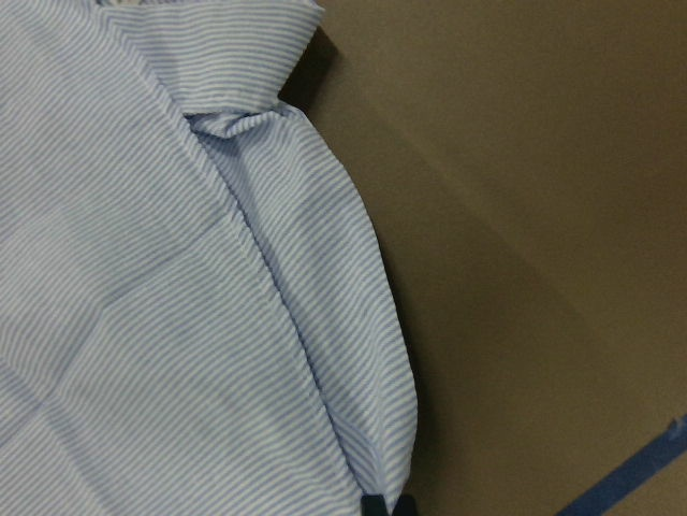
Question: Identify whichever of the point at (x=521, y=350) and the point at (x=378, y=493) lies farther from the camera.
Answer: The point at (x=521, y=350).

Question: Depth reading at the point at (x=629, y=215)?
Answer: Roughly 7.2in.

Question: Distance of the point at (x=294, y=470) from camera < 4in? (Y/N)
Answer: N.

Question: What's the camera depth reading for the point at (x=464, y=158)?
Answer: Roughly 7.6in.

Question: Depth estimate for the point at (x=528, y=102), please.
Answer: Roughly 7.5in.

